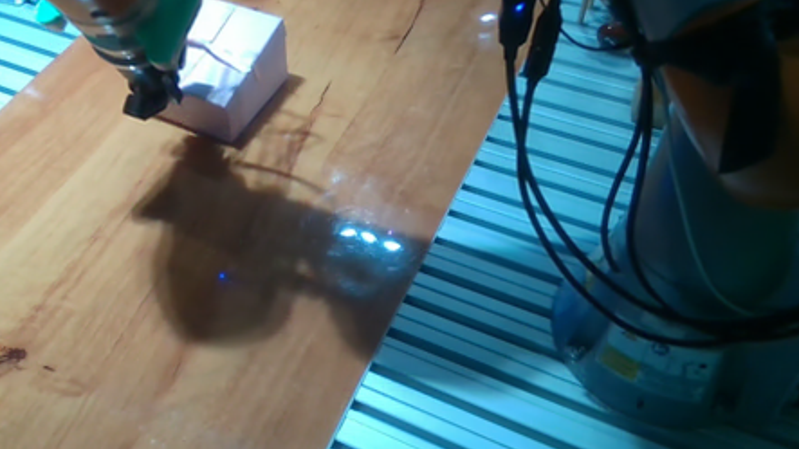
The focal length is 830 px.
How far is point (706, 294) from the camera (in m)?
0.66
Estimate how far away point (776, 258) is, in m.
0.65
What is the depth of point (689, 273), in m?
0.66
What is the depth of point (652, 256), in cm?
67.8
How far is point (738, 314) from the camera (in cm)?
66.3
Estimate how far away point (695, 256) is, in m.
0.66
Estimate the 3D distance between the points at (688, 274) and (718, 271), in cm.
2.2
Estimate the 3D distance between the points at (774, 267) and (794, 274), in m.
0.02
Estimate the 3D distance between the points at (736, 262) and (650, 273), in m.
0.06
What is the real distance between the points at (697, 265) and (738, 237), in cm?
3.8
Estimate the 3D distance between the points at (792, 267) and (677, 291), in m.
0.09
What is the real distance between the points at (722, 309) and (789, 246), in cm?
7.0
